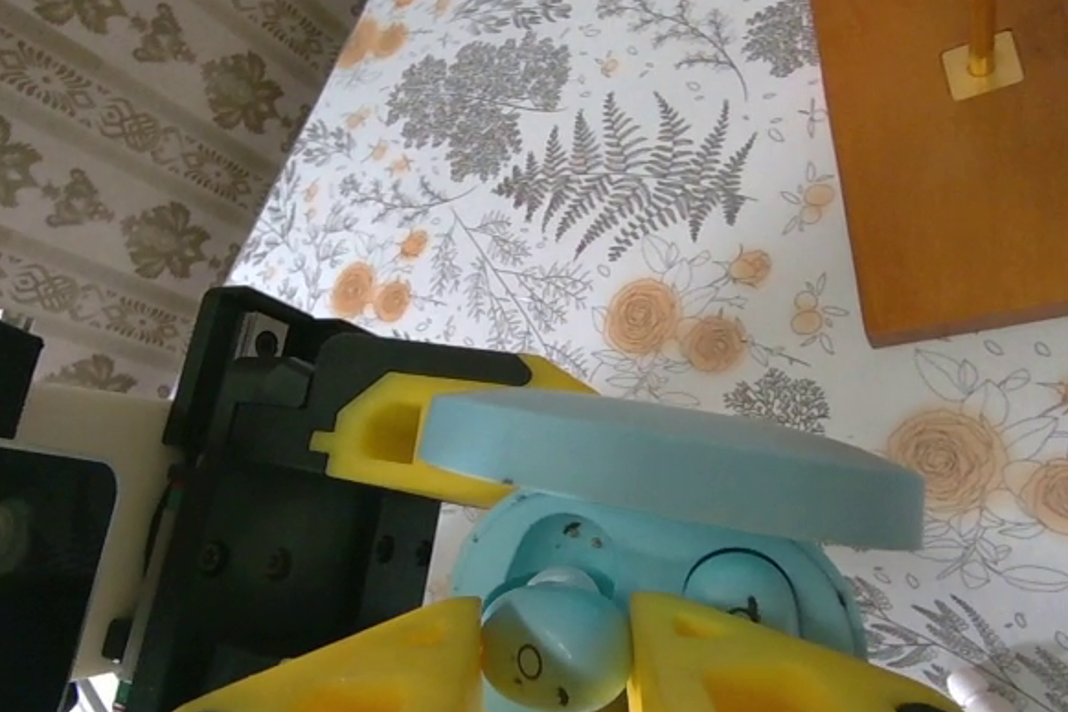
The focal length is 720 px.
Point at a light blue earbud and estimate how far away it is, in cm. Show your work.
Pixel: (556, 655)
Edges: (556, 567), (556, 711)
Apparent span = 711 − 567 = 144 px
Actual span ≈ 1.8 cm
Distance = focal length × actual span / apparent span = 720 × 1.8 / 144 = 9.0 cm
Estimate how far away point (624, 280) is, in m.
0.370
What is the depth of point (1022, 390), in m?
0.264
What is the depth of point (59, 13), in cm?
49.6
